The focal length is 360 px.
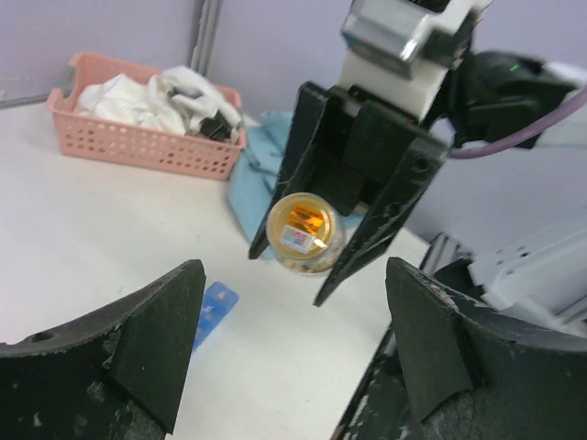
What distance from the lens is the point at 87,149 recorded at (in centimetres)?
55.5

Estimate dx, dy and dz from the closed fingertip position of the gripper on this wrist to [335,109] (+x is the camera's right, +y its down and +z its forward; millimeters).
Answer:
(26, -91, 85)

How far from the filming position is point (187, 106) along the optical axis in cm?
59.6

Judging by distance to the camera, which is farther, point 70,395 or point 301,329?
point 301,329

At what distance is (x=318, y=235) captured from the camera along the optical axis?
0.20 m

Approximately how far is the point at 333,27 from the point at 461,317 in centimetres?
76.9

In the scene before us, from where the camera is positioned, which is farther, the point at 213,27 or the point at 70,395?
the point at 213,27

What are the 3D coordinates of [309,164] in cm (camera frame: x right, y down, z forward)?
(0.7, -3.8, 24.9)

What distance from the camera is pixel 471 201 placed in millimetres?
739

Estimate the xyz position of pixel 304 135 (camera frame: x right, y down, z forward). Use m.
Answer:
(0.003, -0.054, 0.231)

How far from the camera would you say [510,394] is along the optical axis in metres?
0.06

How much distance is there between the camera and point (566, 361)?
49mm

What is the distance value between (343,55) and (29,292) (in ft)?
2.22

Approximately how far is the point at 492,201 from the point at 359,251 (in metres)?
0.61

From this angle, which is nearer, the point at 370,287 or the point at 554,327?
the point at 370,287

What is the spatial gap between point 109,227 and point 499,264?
519 millimetres

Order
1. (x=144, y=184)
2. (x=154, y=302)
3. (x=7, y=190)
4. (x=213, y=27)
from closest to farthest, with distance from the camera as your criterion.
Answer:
(x=154, y=302) < (x=7, y=190) < (x=144, y=184) < (x=213, y=27)

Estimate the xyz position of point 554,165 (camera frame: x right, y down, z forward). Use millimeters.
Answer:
(461, -97, 639)

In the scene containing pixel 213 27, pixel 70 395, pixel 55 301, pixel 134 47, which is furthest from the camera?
pixel 213 27

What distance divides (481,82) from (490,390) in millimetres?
269

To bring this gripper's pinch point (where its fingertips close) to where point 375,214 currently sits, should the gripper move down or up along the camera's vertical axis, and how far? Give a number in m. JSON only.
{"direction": "up", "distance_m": 0.022}

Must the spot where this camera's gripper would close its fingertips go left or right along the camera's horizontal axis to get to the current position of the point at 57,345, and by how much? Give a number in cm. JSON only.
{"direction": "left", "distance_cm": 4.3}

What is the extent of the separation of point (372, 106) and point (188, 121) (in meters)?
0.46

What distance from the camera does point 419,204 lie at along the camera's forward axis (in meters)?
0.80

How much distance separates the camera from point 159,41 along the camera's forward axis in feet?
2.66

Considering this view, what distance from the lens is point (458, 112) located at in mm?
278

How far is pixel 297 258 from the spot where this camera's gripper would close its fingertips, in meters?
0.05
